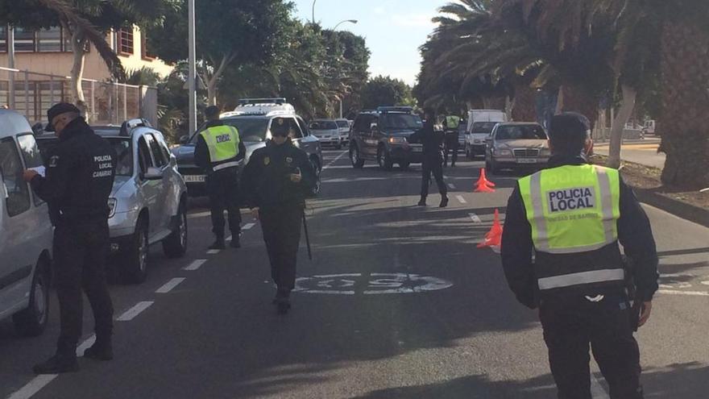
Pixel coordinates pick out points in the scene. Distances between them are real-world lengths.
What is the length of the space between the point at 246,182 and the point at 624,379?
19.1 ft

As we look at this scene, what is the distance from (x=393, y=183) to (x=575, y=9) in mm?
6242

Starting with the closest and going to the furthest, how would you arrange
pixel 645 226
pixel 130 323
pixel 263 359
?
pixel 645 226 < pixel 263 359 < pixel 130 323

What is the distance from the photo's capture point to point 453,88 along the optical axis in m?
79.6

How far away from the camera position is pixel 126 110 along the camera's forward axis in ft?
114

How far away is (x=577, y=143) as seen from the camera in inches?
193

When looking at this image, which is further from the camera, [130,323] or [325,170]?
[325,170]

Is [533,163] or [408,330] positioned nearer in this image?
[408,330]

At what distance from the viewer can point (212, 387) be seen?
23.3 ft

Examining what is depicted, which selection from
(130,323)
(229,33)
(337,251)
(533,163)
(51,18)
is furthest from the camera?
(229,33)

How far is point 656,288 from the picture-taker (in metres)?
4.77

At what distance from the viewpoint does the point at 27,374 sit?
7488mm

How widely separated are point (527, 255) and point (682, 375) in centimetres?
302

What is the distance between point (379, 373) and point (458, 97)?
70.8 m

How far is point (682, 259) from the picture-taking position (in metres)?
13.4

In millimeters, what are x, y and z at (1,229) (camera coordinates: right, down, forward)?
(-2556, 216, 7859)

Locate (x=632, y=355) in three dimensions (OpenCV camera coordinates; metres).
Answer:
(1.20, 0.67, 4.70)

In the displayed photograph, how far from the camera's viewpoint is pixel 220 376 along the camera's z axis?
7.39 metres

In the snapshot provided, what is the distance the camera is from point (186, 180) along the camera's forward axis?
20188 mm

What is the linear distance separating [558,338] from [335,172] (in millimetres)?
28645

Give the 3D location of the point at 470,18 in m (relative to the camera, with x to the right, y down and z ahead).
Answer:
(5.93, -9.19, 55.31)

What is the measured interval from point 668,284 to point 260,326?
4.63m

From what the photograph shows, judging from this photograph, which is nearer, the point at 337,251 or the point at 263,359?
the point at 263,359
